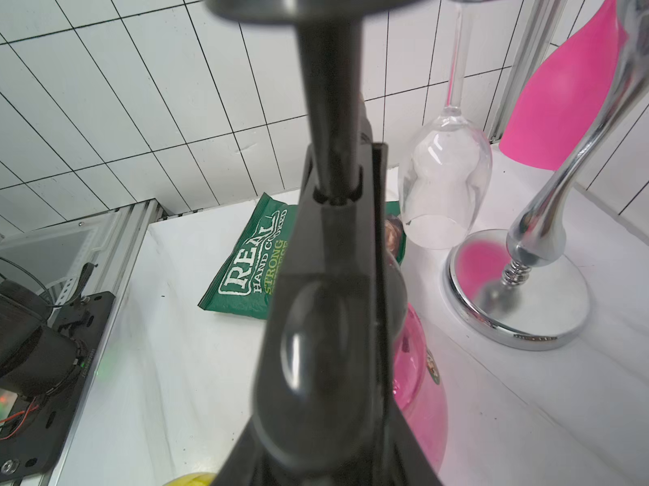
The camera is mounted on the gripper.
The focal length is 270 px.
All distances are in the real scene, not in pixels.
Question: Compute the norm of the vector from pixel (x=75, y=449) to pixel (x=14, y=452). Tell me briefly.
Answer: I'd say 6.1 cm.

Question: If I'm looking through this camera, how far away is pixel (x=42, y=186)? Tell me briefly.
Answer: It's about 48.0 cm away.

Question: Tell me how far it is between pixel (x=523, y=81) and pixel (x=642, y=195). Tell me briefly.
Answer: I get 26.2 cm.

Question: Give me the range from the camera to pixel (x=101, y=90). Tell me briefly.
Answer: Close to 40.7 cm.

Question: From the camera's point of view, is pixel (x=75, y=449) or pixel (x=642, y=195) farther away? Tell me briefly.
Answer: Looks like pixel (x=642, y=195).

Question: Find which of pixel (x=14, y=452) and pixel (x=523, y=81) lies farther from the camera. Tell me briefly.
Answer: The more distant is pixel (x=523, y=81).

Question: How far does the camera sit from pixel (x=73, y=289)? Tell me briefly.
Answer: Its depth is about 42.3 cm.

